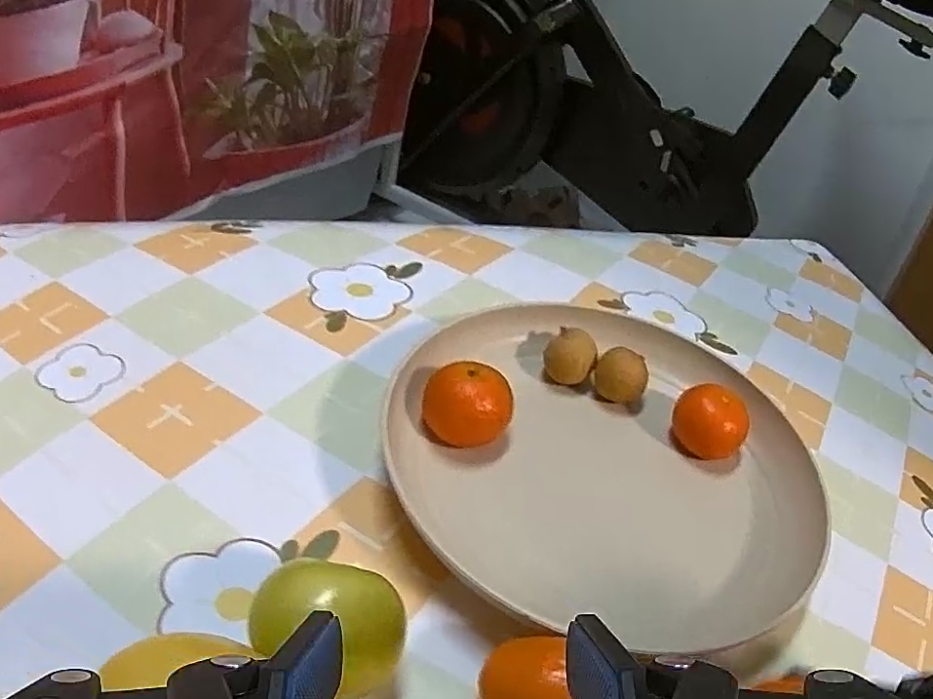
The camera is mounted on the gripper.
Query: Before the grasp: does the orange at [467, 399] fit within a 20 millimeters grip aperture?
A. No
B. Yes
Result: A. No
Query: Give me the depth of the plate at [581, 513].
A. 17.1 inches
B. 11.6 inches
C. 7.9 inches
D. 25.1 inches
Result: B. 11.6 inches
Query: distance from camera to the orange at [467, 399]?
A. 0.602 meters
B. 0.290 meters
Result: B. 0.290 meters
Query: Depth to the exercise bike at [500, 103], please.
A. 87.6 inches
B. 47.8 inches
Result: B. 47.8 inches
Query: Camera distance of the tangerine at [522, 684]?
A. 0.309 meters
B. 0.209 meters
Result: B. 0.209 meters
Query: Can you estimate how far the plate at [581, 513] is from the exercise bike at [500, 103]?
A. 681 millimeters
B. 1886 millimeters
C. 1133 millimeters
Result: C. 1133 millimeters
